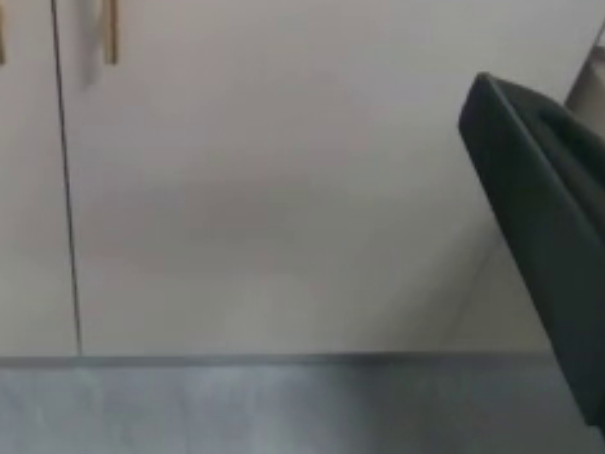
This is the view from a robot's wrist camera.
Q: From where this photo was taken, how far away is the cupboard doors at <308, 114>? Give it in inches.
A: 26.8
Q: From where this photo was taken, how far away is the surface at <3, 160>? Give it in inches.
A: 25.8
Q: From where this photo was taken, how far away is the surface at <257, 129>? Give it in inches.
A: 26.9
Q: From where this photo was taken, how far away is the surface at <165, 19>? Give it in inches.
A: 22.7
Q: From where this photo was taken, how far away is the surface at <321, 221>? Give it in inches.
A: 31.2
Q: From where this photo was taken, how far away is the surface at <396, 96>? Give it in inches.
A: 26.9
